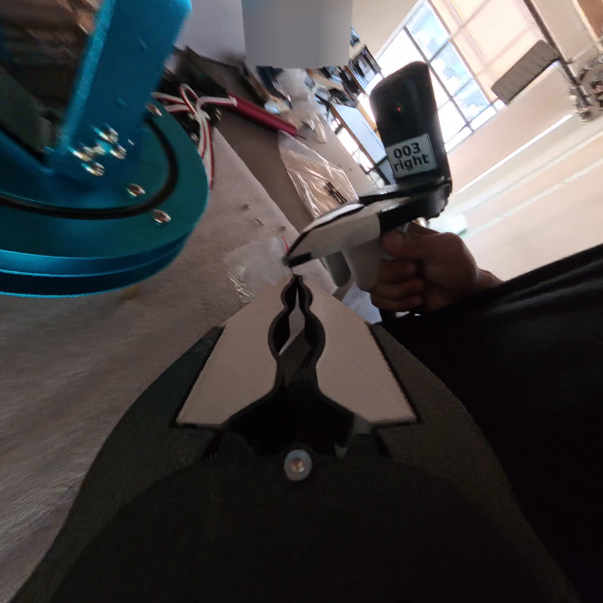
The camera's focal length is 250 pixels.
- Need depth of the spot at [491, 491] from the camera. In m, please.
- 0.051 metres
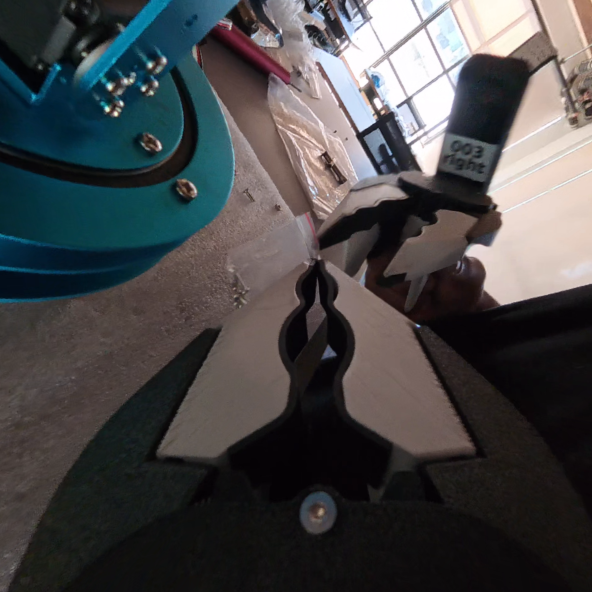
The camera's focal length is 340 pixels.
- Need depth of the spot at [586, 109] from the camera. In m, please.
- 4.498 metres
